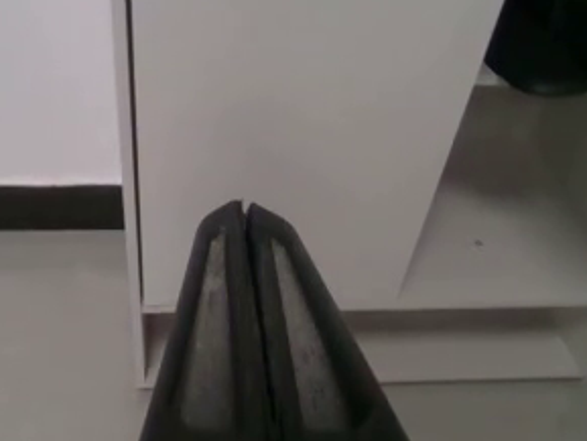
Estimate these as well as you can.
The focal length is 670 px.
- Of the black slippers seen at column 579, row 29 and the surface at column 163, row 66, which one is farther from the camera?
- I'd go with the black slippers seen at column 579, row 29.
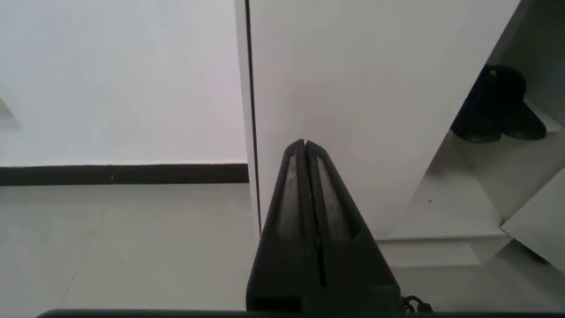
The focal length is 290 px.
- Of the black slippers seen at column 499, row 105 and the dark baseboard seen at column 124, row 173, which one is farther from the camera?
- I'd go with the dark baseboard.
